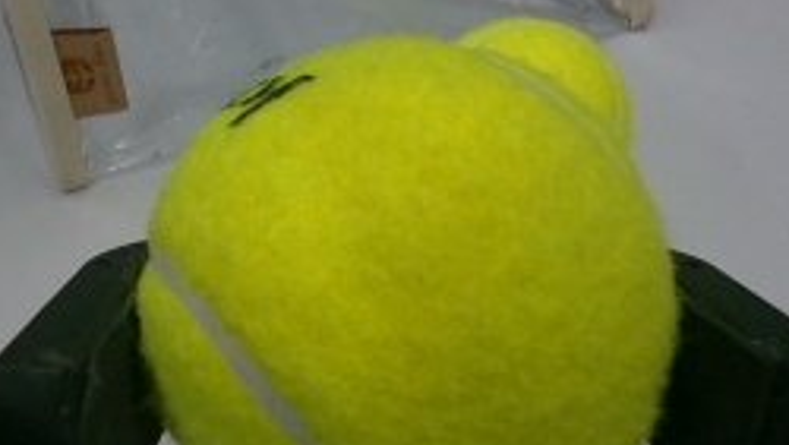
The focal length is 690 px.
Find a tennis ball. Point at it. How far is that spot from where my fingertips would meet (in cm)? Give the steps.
Where the fingertips would meet: pixel (387, 285), depth ≈ 11.2 cm
Tennis ball: pixel (411, 304), depth ≈ 6.4 cm
Ahead = object depth - fingertip depth = 6.4 - 11.2 = -4.8 cm
Right of the fingertips ≈ -0.2 cm
Down from the fingertips ≈ -0.1 cm
Total distance = √(ahead² + right² + down²) = √((-4.8)² + (-0.2)² + (-0.1)²) = 4.8 cm
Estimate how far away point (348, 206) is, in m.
0.066
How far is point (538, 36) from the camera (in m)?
0.194
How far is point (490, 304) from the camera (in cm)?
6.5
